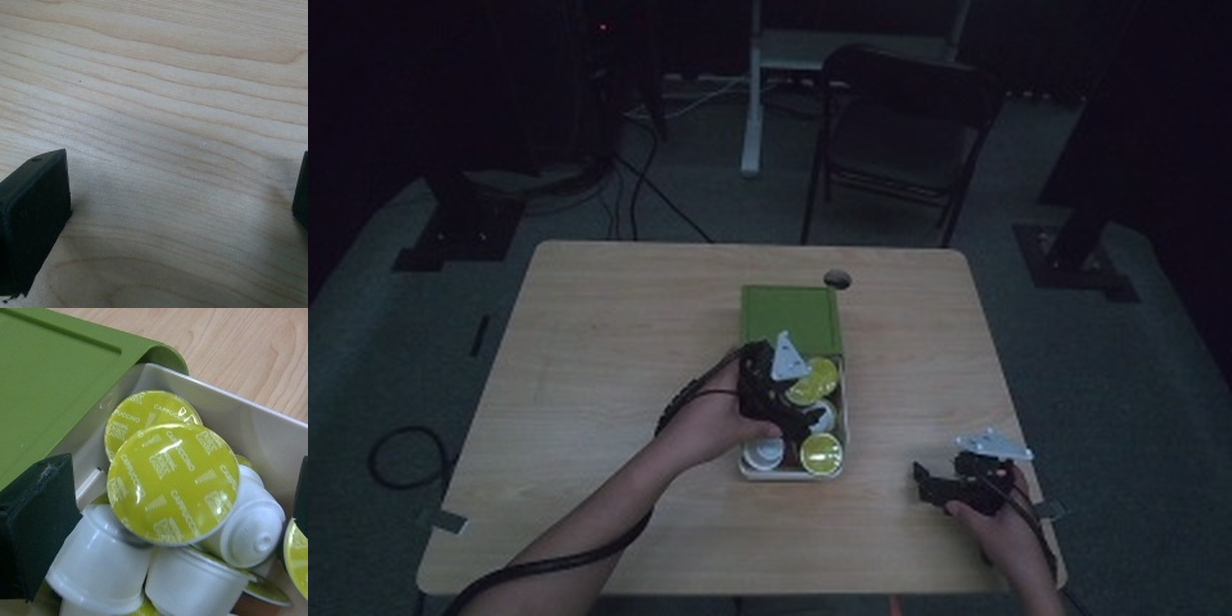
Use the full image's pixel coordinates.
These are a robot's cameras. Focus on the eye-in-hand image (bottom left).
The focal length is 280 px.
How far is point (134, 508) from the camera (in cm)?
10.8
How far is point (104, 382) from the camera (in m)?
0.13
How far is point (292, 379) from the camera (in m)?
0.28
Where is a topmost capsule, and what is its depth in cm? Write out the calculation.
Location: (173, 483)
Edges: (107, 485), (238, 485)
Apparent span = 238 - 107 = 131 px
Physical span ≈ 5.2 cm
Depth = focal length * physical span / apparent span = 280 * 5.2 / 131 = 11.1 cm
